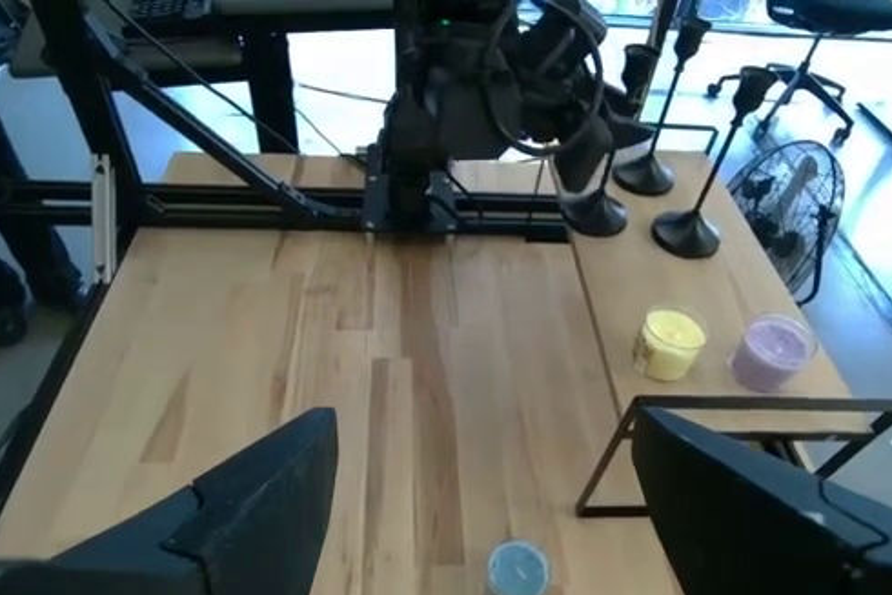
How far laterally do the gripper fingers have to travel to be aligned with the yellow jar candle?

16.9 centimetres right

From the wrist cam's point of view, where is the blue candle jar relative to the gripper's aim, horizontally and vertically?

5.0 centimetres right, 29.1 centimetres down

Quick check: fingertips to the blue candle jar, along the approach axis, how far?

28.2 centimetres

